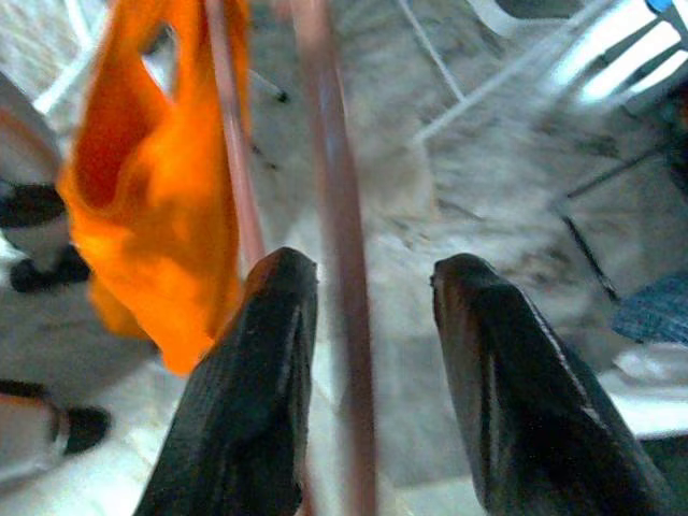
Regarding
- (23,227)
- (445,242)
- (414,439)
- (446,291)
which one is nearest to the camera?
(446,291)

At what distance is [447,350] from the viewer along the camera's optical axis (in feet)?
0.283

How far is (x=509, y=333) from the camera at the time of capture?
65mm

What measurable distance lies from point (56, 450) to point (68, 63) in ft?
2.693

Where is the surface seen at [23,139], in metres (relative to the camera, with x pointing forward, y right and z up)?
(0.397, -0.292, 0.103)

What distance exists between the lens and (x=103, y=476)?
700mm

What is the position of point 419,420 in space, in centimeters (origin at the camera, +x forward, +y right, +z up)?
(91.3, 16.0, -35.4)

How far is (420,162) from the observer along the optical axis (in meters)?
1.146

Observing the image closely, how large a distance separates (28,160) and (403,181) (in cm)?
83.1

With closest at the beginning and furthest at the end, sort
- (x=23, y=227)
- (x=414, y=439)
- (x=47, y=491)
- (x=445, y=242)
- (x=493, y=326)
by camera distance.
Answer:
(x=493, y=326) < (x=23, y=227) < (x=47, y=491) < (x=414, y=439) < (x=445, y=242)

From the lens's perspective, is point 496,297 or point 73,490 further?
point 73,490

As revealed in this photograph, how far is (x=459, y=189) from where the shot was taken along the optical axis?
1.163 meters

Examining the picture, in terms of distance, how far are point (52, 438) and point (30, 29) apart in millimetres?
898

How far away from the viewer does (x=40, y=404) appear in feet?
1.332

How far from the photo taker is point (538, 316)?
2.75 inches

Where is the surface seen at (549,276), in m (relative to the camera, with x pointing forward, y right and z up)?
(1.173, 0.556, -0.066)

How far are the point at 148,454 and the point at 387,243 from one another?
63.3 cm

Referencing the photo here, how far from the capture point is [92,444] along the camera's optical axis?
0.692 metres

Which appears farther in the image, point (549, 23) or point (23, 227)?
point (549, 23)

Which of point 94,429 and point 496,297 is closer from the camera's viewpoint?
point 496,297

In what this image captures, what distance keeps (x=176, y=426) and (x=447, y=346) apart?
5.1 centimetres

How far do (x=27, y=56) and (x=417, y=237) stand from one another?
36.25 inches

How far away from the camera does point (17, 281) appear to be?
742 millimetres
